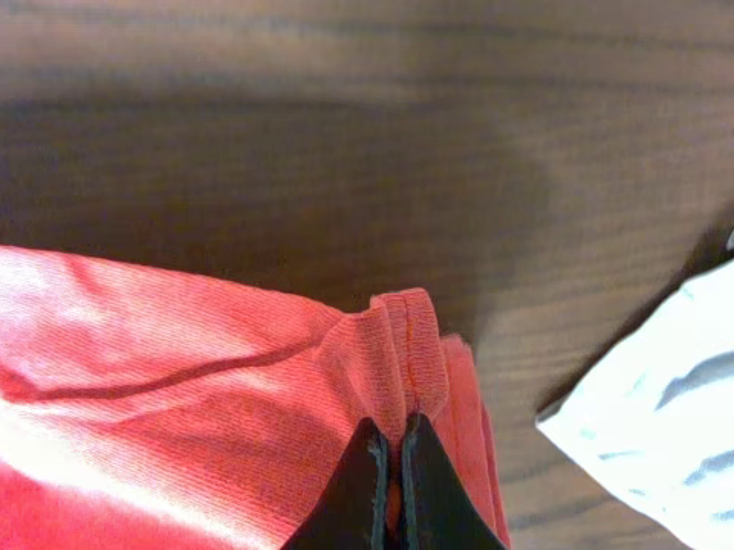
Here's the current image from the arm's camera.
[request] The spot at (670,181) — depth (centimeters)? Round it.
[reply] 18 centimeters, roughly.
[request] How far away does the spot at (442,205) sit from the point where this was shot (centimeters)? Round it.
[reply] The camera is 19 centimeters from the spot at (442,205).
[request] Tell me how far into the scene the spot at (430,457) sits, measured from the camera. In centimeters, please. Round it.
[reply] It's roughly 7 centimeters from the lens.
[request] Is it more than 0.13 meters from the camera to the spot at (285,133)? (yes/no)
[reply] Yes
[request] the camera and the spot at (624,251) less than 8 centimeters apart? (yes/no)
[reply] No
